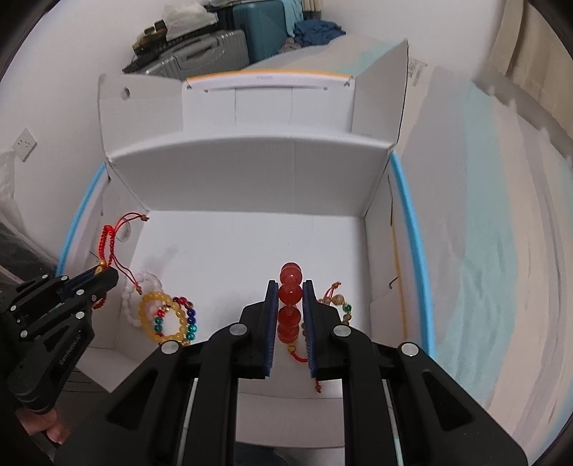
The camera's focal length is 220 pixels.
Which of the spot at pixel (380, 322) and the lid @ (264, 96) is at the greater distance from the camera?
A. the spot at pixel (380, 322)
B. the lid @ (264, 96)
B
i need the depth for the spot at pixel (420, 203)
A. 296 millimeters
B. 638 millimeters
A
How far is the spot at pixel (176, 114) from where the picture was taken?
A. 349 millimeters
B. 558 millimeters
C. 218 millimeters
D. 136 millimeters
A
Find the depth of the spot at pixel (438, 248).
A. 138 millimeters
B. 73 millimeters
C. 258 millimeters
C
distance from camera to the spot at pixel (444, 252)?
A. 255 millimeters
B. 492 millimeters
A
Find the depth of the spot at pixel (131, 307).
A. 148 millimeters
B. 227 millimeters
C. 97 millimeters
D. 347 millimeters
B
